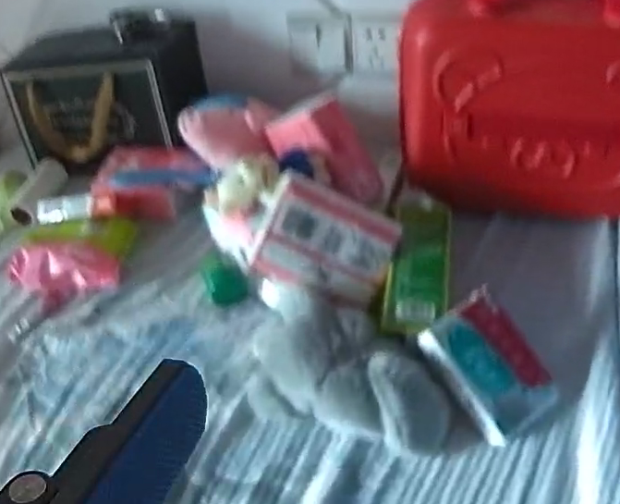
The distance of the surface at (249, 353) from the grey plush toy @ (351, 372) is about 0.13 m.
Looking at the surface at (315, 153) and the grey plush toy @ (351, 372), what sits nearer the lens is the grey plush toy @ (351, 372).
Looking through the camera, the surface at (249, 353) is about 0.51 m away.
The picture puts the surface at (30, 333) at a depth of 0.56 m.
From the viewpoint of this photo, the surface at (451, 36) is 0.48 m away.
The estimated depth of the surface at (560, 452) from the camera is 0.39 m.
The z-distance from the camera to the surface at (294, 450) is 0.44 m.
